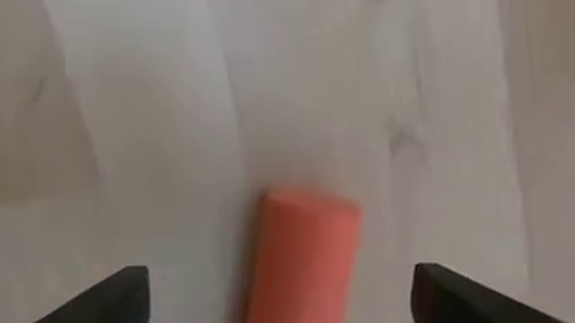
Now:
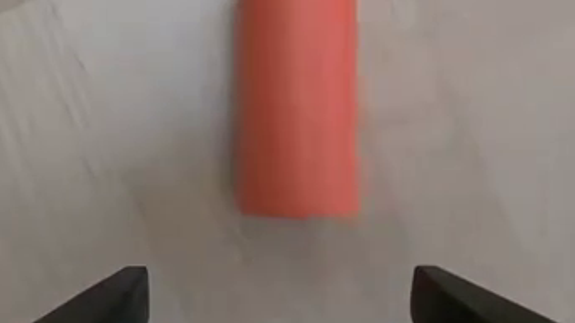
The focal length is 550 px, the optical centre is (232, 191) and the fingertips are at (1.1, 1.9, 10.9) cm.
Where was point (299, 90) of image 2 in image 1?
[304, 319]
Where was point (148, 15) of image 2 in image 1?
[182, 213]
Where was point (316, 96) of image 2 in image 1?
out of view
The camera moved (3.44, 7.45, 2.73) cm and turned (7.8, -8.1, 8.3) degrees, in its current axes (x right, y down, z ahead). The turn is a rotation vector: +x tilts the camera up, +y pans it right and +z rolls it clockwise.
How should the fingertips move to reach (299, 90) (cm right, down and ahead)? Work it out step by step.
In image 1: (304, 319)
Lens distortion: small
With the camera's turn undone = (304, 319) rotated by (-7.8, 8.1, -8.3) degrees = (415, 388)
Parallax in y = 388 - 90 = 298 px
Pixels from centre = 388 - 191 = 197 px
Depth = (focal length * move down - pixels from centre * move ahead) / parallax = (550 * 7.45 - 197 * 2.73) / 298 = (4097.5 - 537.81) / 298 = 3559.69 / 298 = 11.9 cm
Right of the camera = (x - centre x) * depth / focal length = (299 - 232) * 11.9 / 550 = 1.4 cm
Down from the camera = (y - centre y) * depth / focal length = (90 - 191) * 11.9 / 550 = -2.2 cm
From the fingertips = (right, down, depth) - fingertips = (1.4, -2.2, 11.9) - (1.1, 1.9, 10.9) = (0.3, -4.1, 1.0) cm
Is that point where the fingertips would close? no
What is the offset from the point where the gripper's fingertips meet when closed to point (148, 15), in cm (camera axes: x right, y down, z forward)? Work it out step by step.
In image 1: (182, 213)
Lens distortion: small
With the camera's turn undone = (182, 213) rotated by (-7.8, 8.1, -8.3) degrees = (269, 290)
Parallax in y = 290 - 15 = 275 px
Pixels from centre = 290 - 191 = 99 px
Depth = (focal length * move down - pixels from centre * move ahead) / parallax = (550 * 7.45 - 99 * 2.73) / 275 = (4097.5 - 270.27) / 275 = 3827.23 / 275 = 13.9 cm
Right of the camera = (x - centre x) * depth / focal length = (148 - 232) * 13.9 / 550 = -2.1 cm
Down from the camera = (y - centre y) * depth / focal length = (15 - 191) * 13.9 / 550 = -4.4 cm
From the fingertips = (right, down, depth) - fingertips = (-2.1, -4.4, 13.9) - (1.1, 1.9, 10.9) = (-3.2, -6.3, 3.0) cm
Is that point where the fingertips would close? no
